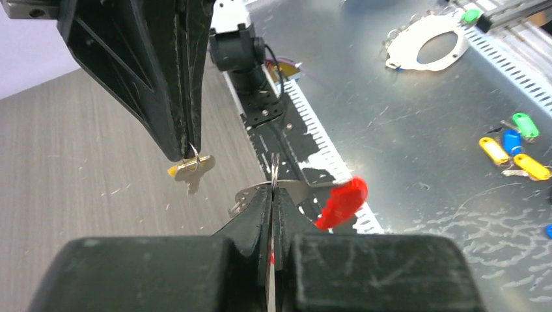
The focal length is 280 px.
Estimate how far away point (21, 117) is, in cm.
64.2
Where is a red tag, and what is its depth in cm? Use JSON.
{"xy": [347, 194], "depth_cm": 17.2}
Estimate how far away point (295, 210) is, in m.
0.106
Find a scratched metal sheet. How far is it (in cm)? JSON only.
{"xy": [407, 119], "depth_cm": 48.8}
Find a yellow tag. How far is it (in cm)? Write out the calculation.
Pixel: (489, 145)
Edges: (483, 138), (504, 162)
Apparent size = sqrt((504 - 483)^2 + (162 - 138)^2) = 32 px
Real size ≈ 4.8 cm
Distance from the camera = focal length * real size / apparent size = 280 * 4.8 / 32 = 42.0 cm
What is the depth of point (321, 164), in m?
0.475
